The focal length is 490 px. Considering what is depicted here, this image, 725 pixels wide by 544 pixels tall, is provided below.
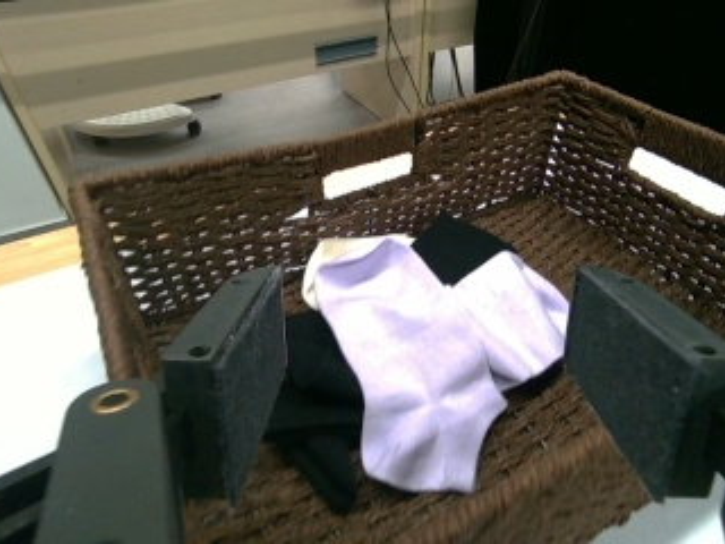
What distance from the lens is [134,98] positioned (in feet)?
4.609

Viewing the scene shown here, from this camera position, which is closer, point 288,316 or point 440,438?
point 440,438

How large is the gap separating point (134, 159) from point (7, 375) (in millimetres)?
1660

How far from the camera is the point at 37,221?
1.424m

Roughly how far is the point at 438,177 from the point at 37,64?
129.4cm

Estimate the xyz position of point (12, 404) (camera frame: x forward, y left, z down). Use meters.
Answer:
(0.319, 0.224, 0.085)

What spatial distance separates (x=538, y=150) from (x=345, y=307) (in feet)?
0.813

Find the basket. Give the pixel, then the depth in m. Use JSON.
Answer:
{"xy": [689, 261], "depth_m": 0.360}

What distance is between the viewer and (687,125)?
1.093ft

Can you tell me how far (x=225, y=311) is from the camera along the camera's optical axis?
0.083m

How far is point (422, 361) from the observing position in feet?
0.982

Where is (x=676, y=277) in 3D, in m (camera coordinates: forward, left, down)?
(0.374, -0.245, 0.004)

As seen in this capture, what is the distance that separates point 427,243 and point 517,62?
4.443 ft

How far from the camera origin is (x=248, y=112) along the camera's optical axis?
210.2cm

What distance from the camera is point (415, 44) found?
5.614ft

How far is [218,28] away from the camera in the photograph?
1396 mm

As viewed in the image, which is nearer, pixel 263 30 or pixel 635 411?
pixel 635 411

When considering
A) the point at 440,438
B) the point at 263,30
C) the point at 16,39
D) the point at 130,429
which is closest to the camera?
the point at 130,429

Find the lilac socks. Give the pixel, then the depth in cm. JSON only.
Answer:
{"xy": [429, 350], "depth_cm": 30.2}
